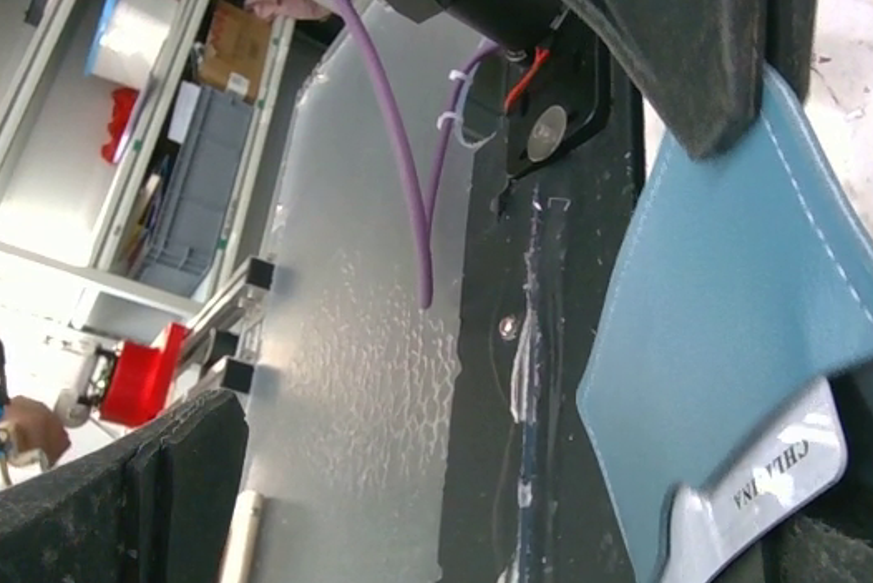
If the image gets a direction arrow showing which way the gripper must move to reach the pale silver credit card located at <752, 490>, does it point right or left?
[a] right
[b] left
[a] right
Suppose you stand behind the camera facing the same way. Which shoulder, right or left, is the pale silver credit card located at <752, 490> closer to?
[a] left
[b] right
[b] right
